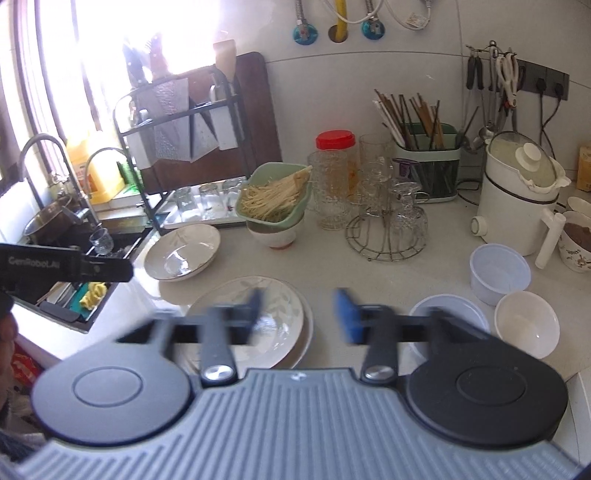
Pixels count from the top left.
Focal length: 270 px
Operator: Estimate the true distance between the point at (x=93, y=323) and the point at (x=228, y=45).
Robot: 24.7 inches
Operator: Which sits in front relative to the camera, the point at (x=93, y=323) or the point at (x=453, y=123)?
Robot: the point at (x=93, y=323)
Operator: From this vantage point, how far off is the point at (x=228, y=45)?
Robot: 17.5 inches
